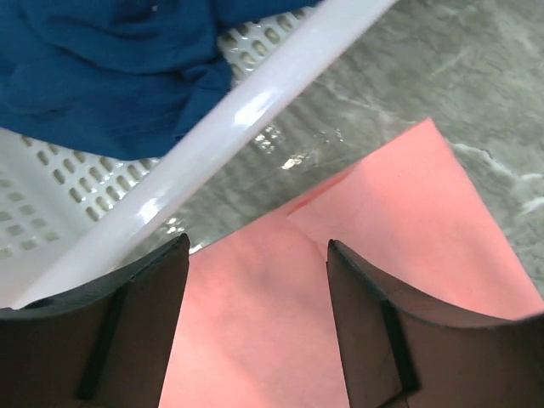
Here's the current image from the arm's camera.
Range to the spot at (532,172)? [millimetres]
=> 188 millimetres
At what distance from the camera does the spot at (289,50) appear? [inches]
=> 3.7 inches
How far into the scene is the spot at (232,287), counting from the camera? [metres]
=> 0.207 metres
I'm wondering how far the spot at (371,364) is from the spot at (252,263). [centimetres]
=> 12.6 centimetres
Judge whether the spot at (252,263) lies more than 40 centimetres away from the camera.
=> No
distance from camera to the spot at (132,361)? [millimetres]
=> 91 millimetres
